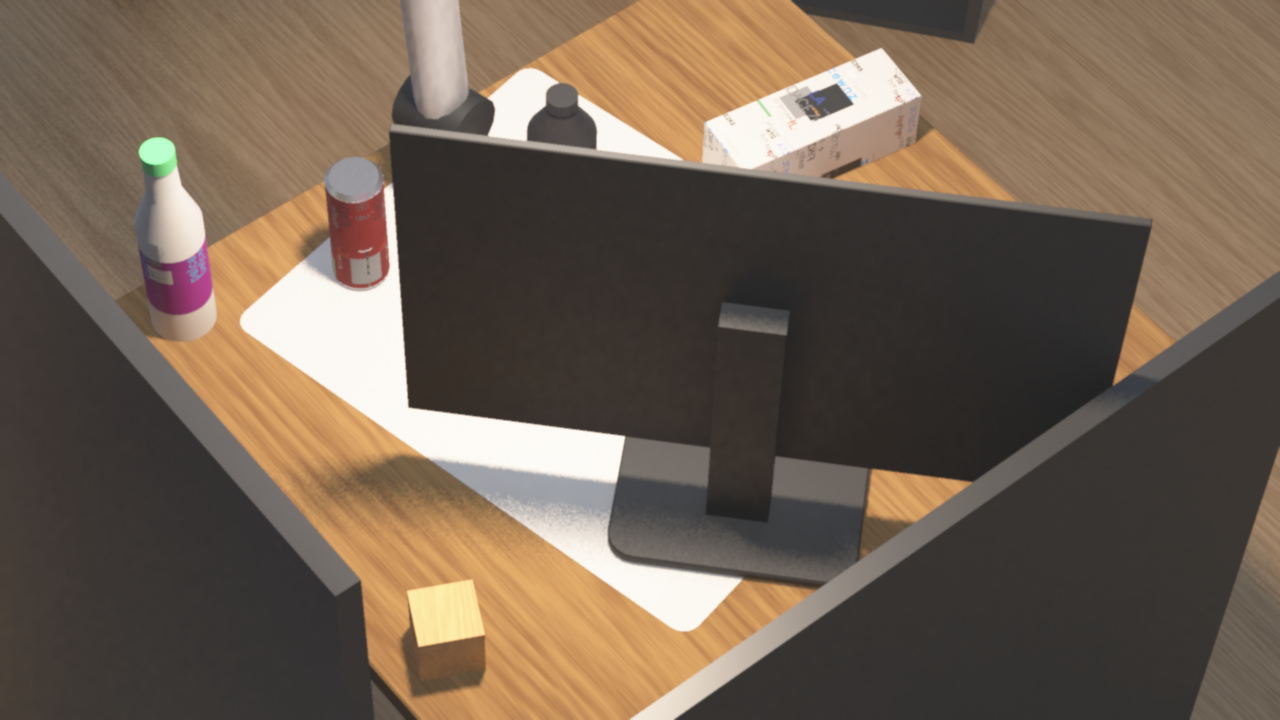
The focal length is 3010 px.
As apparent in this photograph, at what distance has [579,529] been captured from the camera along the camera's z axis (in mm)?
2639

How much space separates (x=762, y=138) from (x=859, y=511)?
1.290 ft

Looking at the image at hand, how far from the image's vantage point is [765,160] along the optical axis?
2.809 m

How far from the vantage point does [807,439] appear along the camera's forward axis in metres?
2.574

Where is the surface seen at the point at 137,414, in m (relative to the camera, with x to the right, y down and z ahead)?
(-0.344, 0.037, 2.065)

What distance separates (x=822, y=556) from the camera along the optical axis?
261.5 cm

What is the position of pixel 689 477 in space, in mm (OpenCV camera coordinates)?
(44, 104, 2663)

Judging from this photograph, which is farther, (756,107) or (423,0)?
(756,107)

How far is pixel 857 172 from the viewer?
2.894 m

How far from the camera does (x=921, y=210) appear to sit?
2.315 metres

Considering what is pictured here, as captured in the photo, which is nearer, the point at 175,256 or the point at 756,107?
the point at 175,256

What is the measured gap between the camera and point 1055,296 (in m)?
2.373

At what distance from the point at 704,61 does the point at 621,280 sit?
23.28 inches

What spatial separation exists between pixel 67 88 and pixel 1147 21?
4.845 feet

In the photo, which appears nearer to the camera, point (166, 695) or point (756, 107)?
point (166, 695)

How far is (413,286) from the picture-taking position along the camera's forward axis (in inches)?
97.79

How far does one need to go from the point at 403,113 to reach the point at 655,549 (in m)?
0.469
